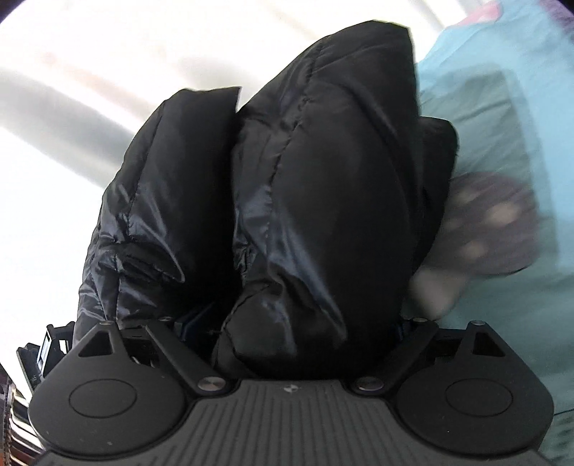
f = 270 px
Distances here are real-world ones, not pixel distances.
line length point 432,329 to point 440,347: 8 mm.
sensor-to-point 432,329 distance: 81 mm.
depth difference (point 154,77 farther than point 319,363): 308 mm.
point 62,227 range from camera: 532 mm.
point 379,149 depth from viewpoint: 75 mm.
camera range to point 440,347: 77 mm.
